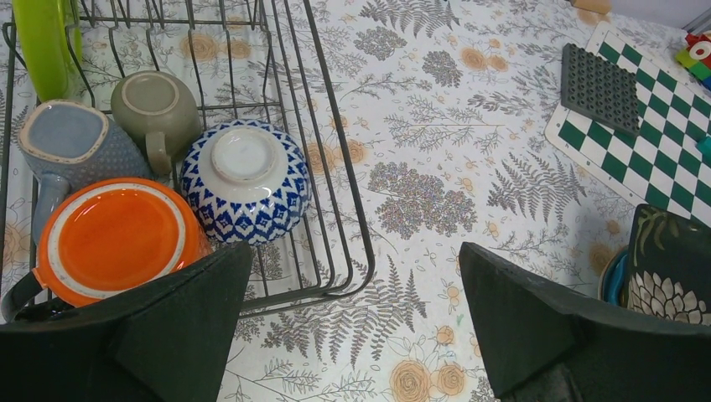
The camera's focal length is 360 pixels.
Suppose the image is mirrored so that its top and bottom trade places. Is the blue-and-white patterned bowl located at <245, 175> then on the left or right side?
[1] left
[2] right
1
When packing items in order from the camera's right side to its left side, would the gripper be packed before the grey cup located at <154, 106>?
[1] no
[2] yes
2
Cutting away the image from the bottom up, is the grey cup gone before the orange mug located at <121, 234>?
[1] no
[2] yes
1
